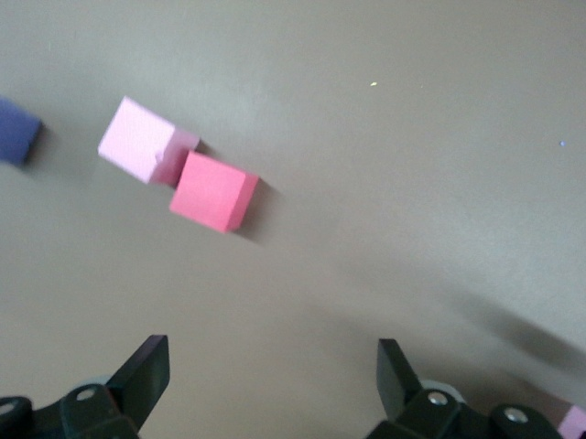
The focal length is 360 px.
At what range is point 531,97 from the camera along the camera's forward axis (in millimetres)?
353

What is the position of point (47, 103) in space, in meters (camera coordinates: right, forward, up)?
(-0.289, 0.408, 0.139)

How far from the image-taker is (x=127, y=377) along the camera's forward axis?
116 millimetres

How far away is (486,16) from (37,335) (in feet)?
2.04

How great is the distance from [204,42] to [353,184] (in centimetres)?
22.4

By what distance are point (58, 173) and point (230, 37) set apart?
0.26 metres

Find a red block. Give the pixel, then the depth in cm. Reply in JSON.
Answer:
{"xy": [213, 191], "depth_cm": 33.6}

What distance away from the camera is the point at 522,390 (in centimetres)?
37.8

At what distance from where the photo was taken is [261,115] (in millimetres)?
384

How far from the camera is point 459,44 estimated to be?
35.6cm

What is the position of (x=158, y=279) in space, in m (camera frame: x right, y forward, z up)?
(-0.159, 0.411, -0.065)

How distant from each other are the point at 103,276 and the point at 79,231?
2.37 inches

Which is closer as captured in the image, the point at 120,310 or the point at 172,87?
the point at 172,87

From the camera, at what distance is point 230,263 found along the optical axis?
15.78 inches

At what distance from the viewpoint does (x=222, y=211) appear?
336 millimetres

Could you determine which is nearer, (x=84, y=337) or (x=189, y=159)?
(x=189, y=159)

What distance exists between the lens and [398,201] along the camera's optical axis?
375mm
